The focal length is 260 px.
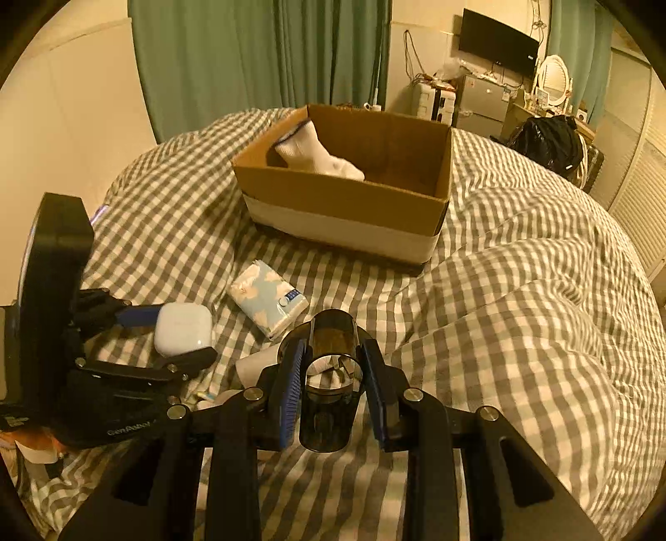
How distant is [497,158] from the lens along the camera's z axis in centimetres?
41.5

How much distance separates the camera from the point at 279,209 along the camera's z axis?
0.259 m

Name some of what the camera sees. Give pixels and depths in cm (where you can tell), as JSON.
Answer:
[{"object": "black bag", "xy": [549, 141]}, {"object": "cluttered desk", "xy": [483, 99], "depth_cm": 129.0}, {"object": "white sock", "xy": [320, 158], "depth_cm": 28.8}, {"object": "open cardboard box", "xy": [345, 195], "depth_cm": 21.8}, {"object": "dark translucent cup", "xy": [330, 382], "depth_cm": 9.4}]

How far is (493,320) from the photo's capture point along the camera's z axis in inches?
6.34

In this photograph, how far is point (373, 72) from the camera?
167.4 cm

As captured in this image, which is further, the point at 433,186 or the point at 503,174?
the point at 503,174

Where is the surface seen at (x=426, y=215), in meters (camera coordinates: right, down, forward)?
(0.080, -0.053, 0.205)

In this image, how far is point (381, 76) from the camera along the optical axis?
1.649 meters

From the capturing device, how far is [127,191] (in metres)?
0.234

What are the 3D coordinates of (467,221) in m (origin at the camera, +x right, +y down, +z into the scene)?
(0.177, -0.074, 0.299)

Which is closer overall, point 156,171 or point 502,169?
point 156,171

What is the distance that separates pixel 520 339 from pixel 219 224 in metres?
0.320

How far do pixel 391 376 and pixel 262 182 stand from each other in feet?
0.718

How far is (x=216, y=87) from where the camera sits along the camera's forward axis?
96.4 cm

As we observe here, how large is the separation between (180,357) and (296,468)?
4.26 inches

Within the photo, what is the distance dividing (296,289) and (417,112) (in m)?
1.829

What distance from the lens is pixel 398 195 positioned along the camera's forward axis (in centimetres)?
19.9

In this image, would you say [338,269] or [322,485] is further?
[338,269]
